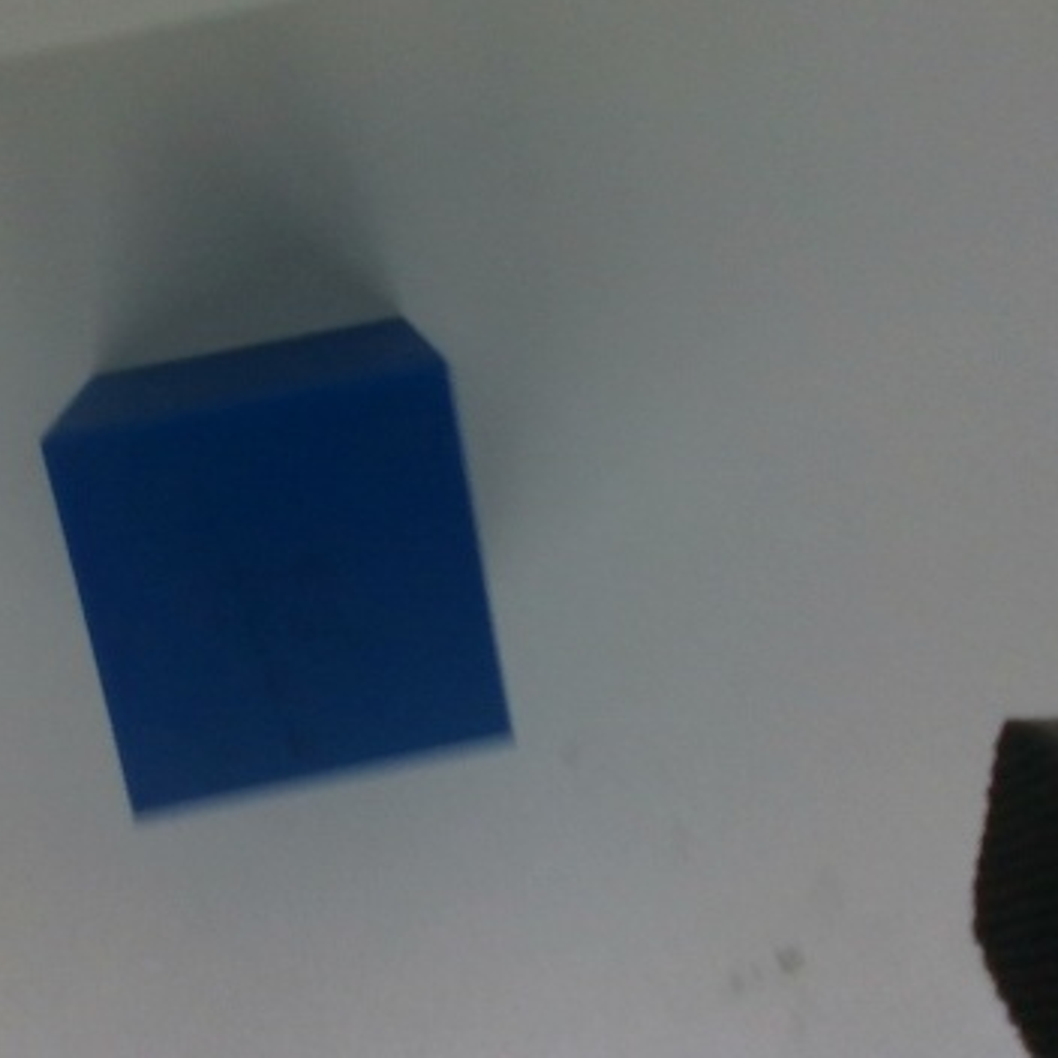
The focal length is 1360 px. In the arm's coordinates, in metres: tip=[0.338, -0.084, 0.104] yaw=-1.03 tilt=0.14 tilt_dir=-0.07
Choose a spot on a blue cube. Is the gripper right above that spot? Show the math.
Blue cube: at (253, 467)
Spot straight below the gripper: (389, 642)
Error right in the picture ≈ -0.016 m
Error up in the picture ≈ 0.022 m
Picture right, in the arm's axes = (cos(yaw), sin(yaw)) = (cos(-1.03), sin(-1.03)) = (0.515, -0.857)
Picture up, in the arm's axes = (-sin(yaw), cos(yaw)) = (0.857, 0.515)
Move = error right * picture right + error up * picture up = -0.016 * (0.515, -0.857) + 0.022 * (0.857, 0.515) = (0.011, 0.025) m
New position = tip + move = (0.338, -0.084) + (0.011, 0.025) = (0.349, -0.059) m
Length of the move = sqrt(0.011^2 + 0.025^2) = 0.027 m
Lined up (within 0.02 m)? 0.027 >= 0.02, so no
